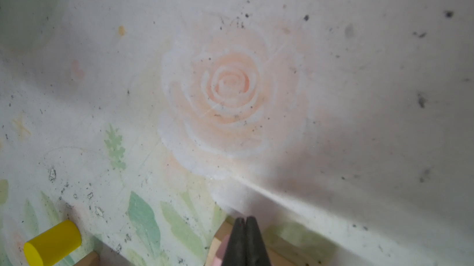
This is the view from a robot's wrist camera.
The yellow cylinder at (46, 249): how wide in cm? Tell me briefly.

I'd put it at 2.9 cm.

Please tell me the depth of the yellow cylinder at (46, 249) as seen from the camera. (in cm) Tell me briefly.

It's about 17.4 cm away.

